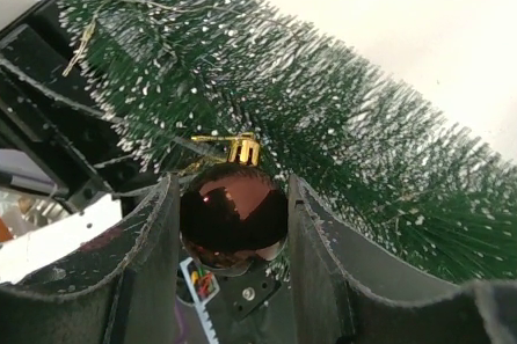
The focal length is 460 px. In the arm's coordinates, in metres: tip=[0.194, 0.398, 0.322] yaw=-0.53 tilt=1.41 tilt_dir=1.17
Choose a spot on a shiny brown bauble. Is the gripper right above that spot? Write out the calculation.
Shiny brown bauble: pixel (232, 205)
Spot straight below the gripper: (237, 187)
Gap right in the image ≈ 0.004 m
Gap up in the image ≈ -0.009 m
Image right, in the arm's axes = (cos(yaw), sin(yaw)) = (cos(-0.53), sin(-0.53)) = (0.863, -0.506)
Image up, in the arm's axes = (-sin(yaw), cos(yaw)) = (0.506, 0.863)
Move = gap right * image right + gap up * image up = 0.004 * (0.863, -0.506) + (-0.009) * (0.506, 0.863) = (-0.001, -0.010) m
Goal = tip + move = (0.194, 0.398) + (-0.001, -0.010) = (0.193, 0.388) m
Length of the move = sqrt((-0.001)^2 + (-0.010)^2) = 0.010 m
Lined up (within 0.02 m)? 0.010 < 0.02, so yes
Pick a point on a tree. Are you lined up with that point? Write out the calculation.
Tree: pixel (186, 55)
Spot straight below the gripper: (237, 187)
Gap right in the image ≈ -0.007 m
Gap up in the image ≈ 0.045 m
Image right, in the arm's axes = (cos(yaw), sin(yaw)) = (cos(-0.53), sin(-0.53)) = (0.863, -0.506)
Image up, in the arm's axes = (-sin(yaw), cos(yaw)) = (0.506, 0.863)
Move = gap right * image right + gap up * image up = -0.007 * (0.863, -0.506) + 0.045 * (0.506, 0.863) = (0.017, 0.042) m
Goal = tip + move = (0.194, 0.398) + (0.017, 0.042) = (0.211, 0.440) m
Length of the move = sqrt(0.017^2 + 0.042^2) = 0.045 m
Lined up (within 0.02 m)? 0.045 >= 0.02, so no
